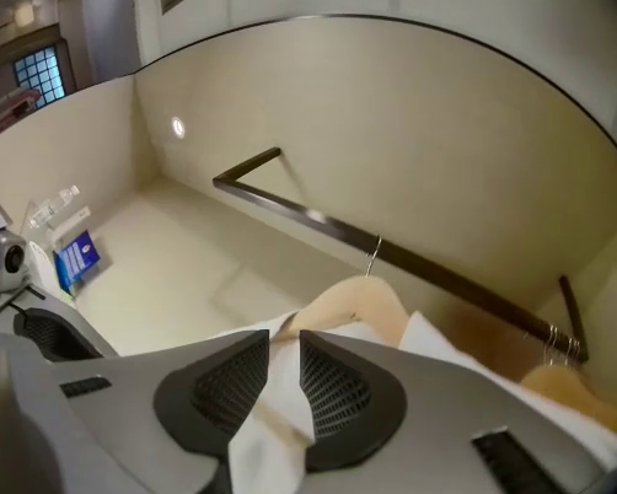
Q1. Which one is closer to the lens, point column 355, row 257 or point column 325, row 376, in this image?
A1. Point column 325, row 376

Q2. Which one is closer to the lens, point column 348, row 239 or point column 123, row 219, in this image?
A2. Point column 348, row 239

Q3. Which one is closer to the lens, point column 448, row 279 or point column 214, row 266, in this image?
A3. Point column 448, row 279

